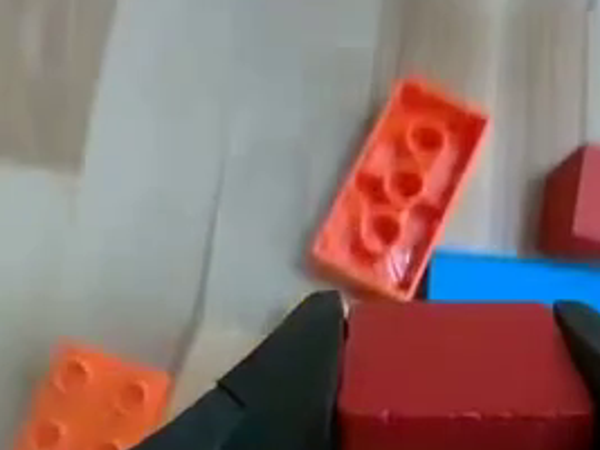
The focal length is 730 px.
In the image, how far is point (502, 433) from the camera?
80 millimetres

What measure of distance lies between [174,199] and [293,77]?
0.06m

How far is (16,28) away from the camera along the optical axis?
0.24 meters

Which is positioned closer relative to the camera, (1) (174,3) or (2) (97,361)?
(2) (97,361)

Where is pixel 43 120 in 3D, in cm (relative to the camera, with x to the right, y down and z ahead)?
(-7.9, -3.3, 23.8)

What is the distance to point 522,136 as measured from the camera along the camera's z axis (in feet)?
0.80

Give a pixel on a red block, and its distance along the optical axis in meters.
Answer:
(464, 437), 0.080 meters

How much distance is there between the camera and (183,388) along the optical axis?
8.40 inches

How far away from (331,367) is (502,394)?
2.0 cm

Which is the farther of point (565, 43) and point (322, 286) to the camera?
point (565, 43)

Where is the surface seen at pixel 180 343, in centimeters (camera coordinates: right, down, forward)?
(-3.5, 3.5, 22.4)

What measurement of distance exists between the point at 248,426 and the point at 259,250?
0.16 m

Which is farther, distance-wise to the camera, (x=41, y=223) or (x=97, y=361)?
(x=41, y=223)

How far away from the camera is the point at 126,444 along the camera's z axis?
7.74 inches

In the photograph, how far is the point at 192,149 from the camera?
23.7 cm

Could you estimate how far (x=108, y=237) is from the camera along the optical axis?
0.755 ft

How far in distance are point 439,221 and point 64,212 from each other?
0.11 metres

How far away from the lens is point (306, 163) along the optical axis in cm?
23.8
